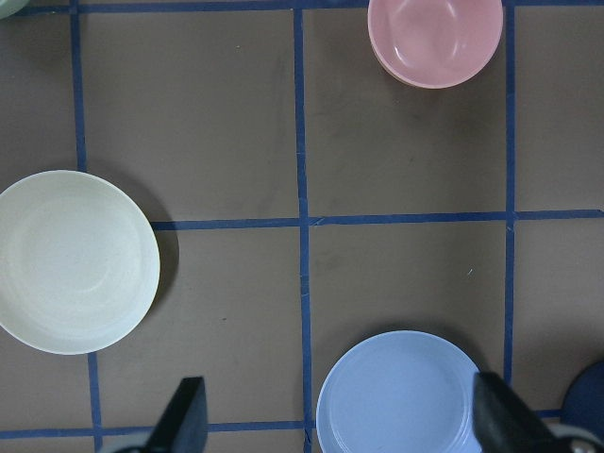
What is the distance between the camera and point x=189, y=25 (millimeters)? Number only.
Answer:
479
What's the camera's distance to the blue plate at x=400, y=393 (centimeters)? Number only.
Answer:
51.5
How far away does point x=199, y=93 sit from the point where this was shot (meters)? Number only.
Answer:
0.485
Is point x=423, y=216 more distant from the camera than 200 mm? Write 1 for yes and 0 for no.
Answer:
1
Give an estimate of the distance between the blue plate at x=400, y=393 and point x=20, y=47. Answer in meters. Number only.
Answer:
0.581
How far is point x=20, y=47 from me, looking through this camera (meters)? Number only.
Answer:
0.475
